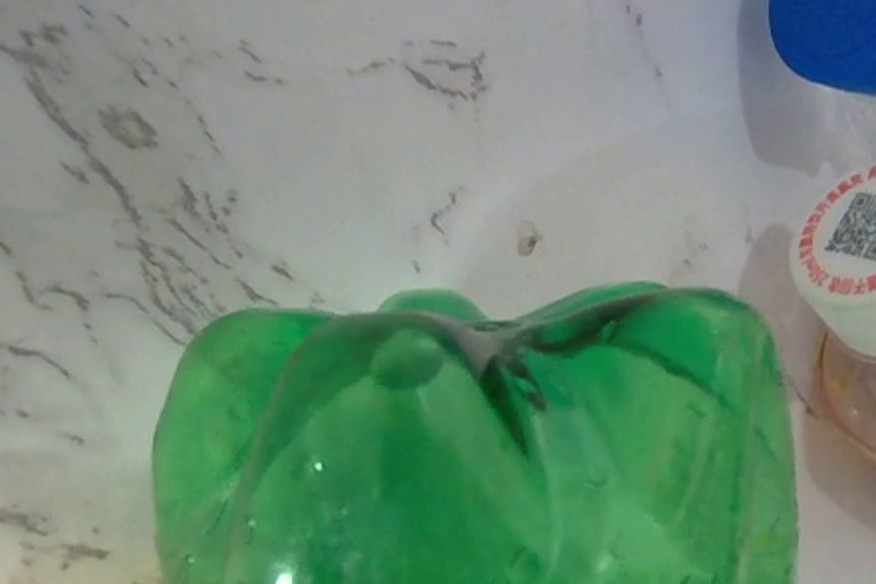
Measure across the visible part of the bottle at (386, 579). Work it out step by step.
Real size ≈ 6.1 cm
Endpoints: (163, 579), (791, 579)
Apparent size = 791 - 163 = 628 px
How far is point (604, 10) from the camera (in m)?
0.12
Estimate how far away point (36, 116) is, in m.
0.08
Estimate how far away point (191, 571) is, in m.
0.07
